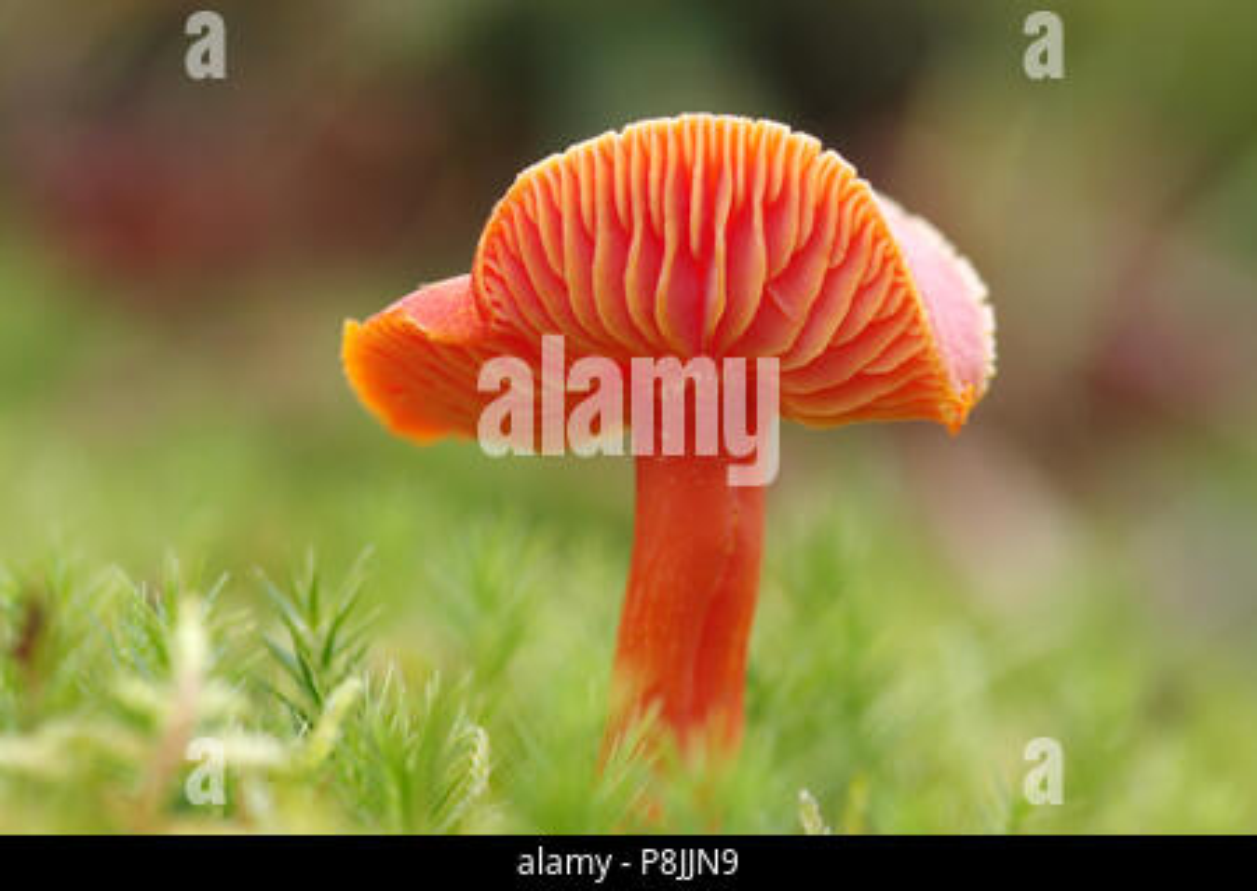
the mushroom at <691, 294>_width (centimetres): 3.4
the mushroom stem real width (centimetres): 0.7
